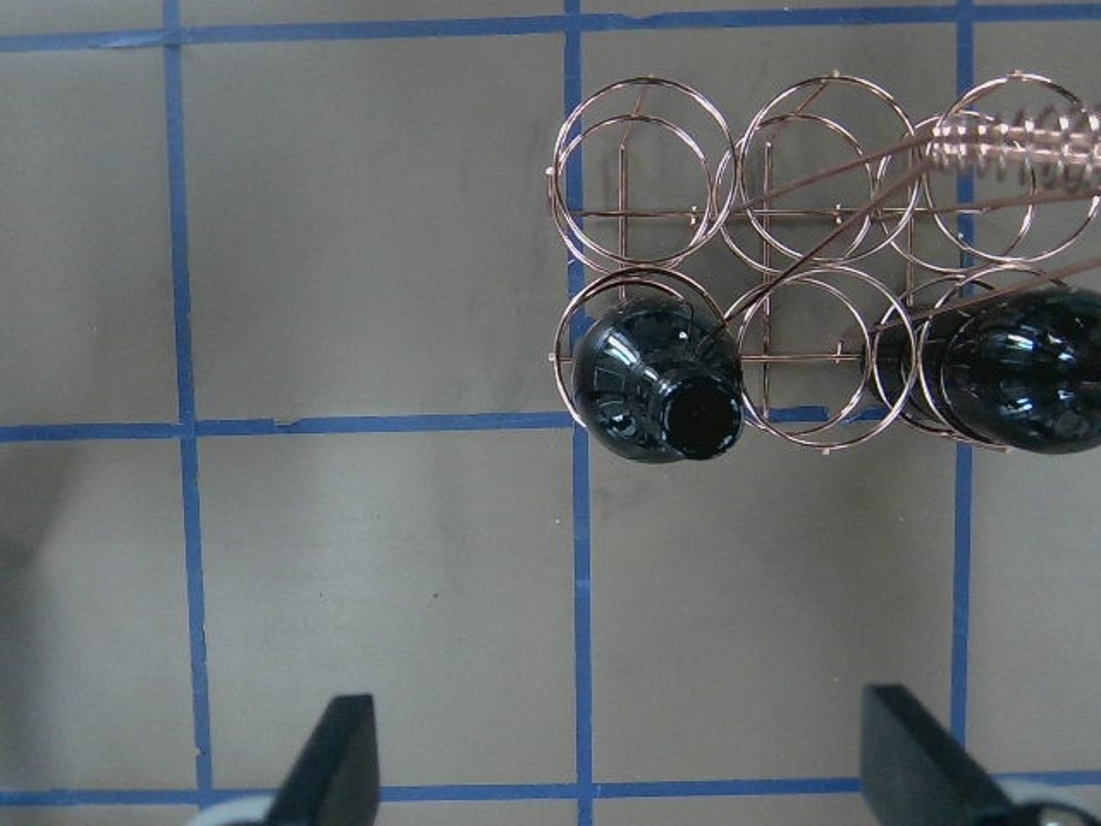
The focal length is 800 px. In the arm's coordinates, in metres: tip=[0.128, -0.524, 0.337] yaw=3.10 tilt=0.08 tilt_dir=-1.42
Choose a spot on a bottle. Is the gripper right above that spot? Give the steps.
Bottle: at (637, 353)
Going straight down, the gripper lands at: (584, 500)
Error right in the picture ≈ 0.019 m
Error up in the picture ≈ 0.080 m
Picture right, in the arm's axes = (cos(yaw), sin(yaw)) = (cos(3.10), sin(3.10)) = (-0.999, 0.042)
Picture up, in the arm's axes = (-sin(yaw), cos(yaw)) = (-0.042, -0.999)
Move = error right × picture right + error up × picture up = 0.019 × (-0.999, 0.042) + 0.080 × (-0.042, -0.999) = (-0.022, -0.079) m
New position = tip + move = (0.128, -0.524) + (-0.022, -0.079) = (0.106, -0.603) m
Distance to move = √((-0.022)² + (-0.079)²) = 0.082 m
Lined up (within 0.02 m)? 0.082 ≥ 0.02, so no
